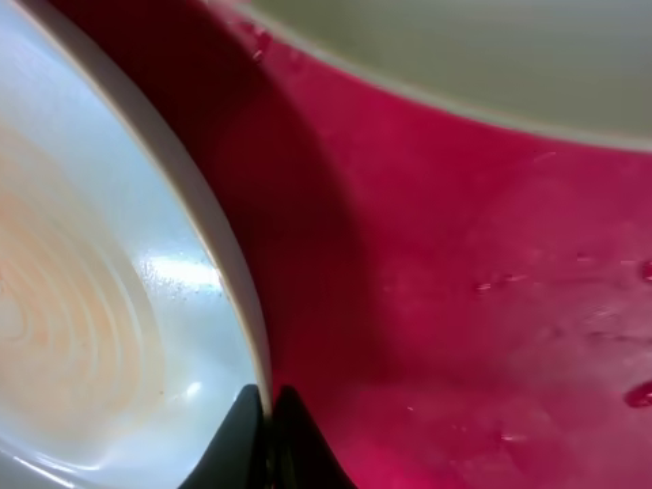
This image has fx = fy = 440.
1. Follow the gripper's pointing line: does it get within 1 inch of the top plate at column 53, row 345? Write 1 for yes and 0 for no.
0
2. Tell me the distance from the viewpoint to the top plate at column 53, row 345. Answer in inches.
5 inches
